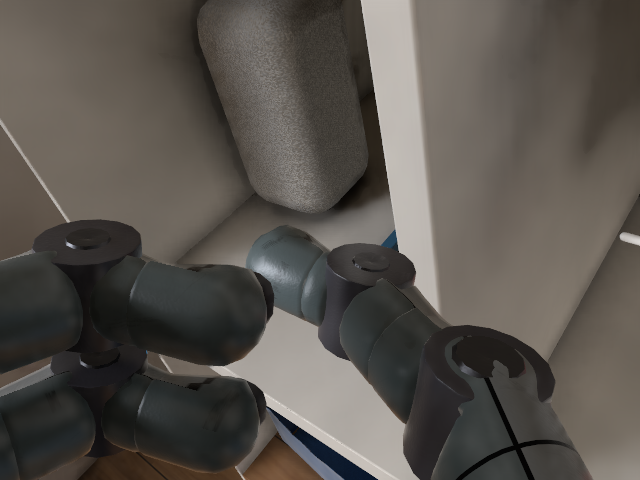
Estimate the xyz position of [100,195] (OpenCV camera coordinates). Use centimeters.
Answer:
(-24.1, -4.9, 60.3)

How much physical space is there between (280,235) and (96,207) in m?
0.54

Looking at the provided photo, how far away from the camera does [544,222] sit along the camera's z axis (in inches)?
13.66

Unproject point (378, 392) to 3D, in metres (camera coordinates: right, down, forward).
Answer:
(0.010, 0.027, 0.097)

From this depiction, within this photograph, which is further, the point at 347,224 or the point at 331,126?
the point at 347,224

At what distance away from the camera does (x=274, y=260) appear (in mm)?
116

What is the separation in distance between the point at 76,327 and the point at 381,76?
0.448ft

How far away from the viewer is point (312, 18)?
563 millimetres

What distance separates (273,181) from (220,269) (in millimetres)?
610

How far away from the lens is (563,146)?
0.33 metres

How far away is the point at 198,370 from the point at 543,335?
0.53 meters

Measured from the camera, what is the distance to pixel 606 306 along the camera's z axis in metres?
0.53

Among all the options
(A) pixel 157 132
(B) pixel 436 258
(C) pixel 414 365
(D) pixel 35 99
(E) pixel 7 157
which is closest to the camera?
(C) pixel 414 365

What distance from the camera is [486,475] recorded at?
0.216ft

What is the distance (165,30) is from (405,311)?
591 millimetres

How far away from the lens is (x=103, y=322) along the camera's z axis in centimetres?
8.2

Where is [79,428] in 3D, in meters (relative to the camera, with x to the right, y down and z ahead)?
(-0.039, 0.031, 0.089)

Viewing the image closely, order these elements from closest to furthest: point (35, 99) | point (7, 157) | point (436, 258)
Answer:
1. point (436, 258)
2. point (35, 99)
3. point (7, 157)

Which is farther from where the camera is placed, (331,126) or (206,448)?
(331,126)

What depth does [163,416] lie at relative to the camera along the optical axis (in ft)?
0.29

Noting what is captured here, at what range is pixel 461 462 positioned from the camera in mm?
69

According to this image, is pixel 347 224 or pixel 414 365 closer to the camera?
pixel 414 365

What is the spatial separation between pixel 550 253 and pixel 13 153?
1.15 m
